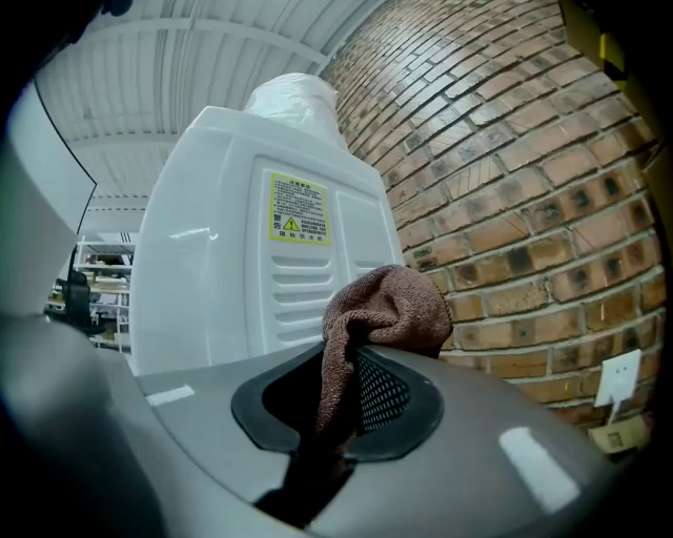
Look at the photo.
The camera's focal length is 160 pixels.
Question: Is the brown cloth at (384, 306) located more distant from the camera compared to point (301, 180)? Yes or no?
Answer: no

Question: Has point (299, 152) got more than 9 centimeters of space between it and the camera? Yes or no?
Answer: yes

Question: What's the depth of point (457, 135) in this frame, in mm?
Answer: 244 millimeters

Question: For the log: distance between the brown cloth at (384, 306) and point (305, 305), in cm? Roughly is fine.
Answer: 6 centimeters

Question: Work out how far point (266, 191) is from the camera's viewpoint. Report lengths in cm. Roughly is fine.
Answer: 12 centimeters

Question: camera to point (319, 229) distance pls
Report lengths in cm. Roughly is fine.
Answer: 14 centimeters

